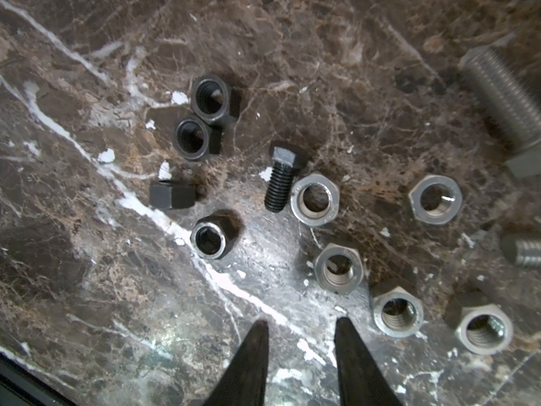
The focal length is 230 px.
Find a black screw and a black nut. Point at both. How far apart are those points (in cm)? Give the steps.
Black screw: pixel (290, 158), depth ≈ 10.4 cm
Black nut: pixel (170, 195), depth ≈ 11.3 cm
Difference in the image plane ≈ 6.1 cm
Depth difference = 11.3 − 10.4 = 0.9 cm
Straight-line distance = √(difference in the image plane² + depth difference²) = √(6.1² + 0.9²) = 6.2 cm
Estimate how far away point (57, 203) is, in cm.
14.8
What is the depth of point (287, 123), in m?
0.119
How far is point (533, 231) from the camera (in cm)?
10.9
